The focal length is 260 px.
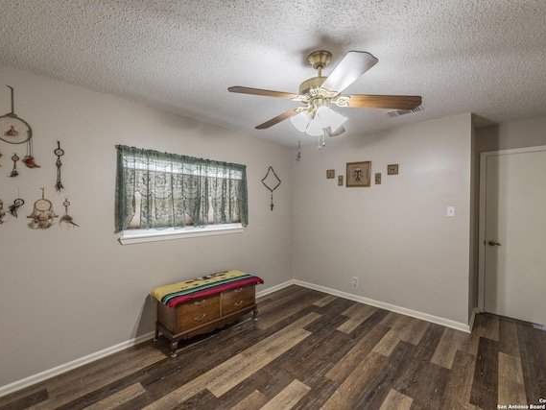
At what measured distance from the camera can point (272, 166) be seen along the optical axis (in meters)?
4.02

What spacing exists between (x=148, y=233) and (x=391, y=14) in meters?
2.67

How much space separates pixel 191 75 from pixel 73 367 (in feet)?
8.55

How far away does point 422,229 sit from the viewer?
3109 millimetres

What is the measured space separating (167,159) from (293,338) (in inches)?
91.1

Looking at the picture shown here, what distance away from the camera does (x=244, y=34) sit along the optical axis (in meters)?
1.50

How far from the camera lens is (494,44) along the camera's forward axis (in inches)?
61.9

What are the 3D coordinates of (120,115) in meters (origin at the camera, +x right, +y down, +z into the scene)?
(-1.46, -0.85, 2.44)

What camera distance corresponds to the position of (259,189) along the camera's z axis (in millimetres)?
3843

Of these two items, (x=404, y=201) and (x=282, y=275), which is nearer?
(x=404, y=201)

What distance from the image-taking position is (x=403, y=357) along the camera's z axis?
232 centimetres

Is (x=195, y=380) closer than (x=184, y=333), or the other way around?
(x=195, y=380)

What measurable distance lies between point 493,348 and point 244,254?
2860 mm

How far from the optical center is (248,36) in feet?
4.98

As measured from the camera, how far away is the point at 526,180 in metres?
2.94

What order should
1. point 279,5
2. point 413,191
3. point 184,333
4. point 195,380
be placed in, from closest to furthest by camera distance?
point 279,5 → point 195,380 → point 184,333 → point 413,191

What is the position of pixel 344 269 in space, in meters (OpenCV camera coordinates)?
(1.06, 0.96, 3.81)

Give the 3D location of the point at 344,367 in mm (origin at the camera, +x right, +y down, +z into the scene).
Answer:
(611, 1396, 2198)

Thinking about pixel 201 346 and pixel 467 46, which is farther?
pixel 201 346

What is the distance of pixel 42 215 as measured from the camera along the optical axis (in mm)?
2005

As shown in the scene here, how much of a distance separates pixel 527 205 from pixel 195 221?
386 centimetres

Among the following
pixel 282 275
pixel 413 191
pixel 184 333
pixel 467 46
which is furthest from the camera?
pixel 282 275

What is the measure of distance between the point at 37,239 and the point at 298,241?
3302 mm
